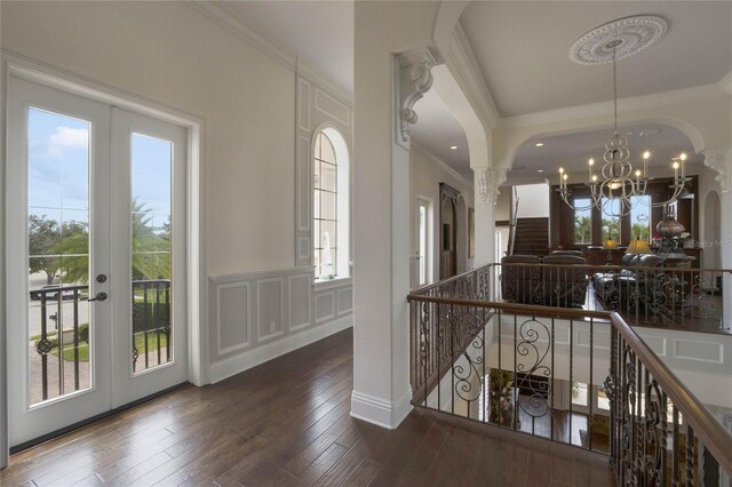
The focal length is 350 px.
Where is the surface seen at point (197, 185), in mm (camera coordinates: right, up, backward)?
(-1457, 499, -2994)

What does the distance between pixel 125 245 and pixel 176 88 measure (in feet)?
4.33

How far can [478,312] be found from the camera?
5.12 m

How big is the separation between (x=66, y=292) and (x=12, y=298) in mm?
278

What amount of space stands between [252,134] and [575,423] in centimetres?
889

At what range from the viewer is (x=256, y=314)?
3.54m

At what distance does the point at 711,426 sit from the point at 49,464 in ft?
9.75

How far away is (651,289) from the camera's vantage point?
16.7ft

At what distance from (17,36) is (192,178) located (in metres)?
1.30

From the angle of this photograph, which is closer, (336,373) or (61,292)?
(61,292)

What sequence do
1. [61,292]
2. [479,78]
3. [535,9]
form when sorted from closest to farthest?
[61,292], [535,9], [479,78]

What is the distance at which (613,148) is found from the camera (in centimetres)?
368

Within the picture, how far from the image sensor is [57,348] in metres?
2.31

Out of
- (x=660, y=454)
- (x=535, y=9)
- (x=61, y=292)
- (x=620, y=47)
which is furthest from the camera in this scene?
(x=620, y=47)

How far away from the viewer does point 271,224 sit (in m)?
3.73

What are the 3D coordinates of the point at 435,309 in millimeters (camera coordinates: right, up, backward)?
(605, -575, -3031)

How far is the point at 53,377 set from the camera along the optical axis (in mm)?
2281

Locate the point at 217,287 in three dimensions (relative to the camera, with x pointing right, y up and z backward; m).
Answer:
(-1.35, -0.40, -3.15)

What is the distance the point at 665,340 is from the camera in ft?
14.8

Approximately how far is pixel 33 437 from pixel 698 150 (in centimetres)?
736

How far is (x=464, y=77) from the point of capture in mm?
3867

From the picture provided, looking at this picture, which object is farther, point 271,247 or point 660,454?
point 271,247
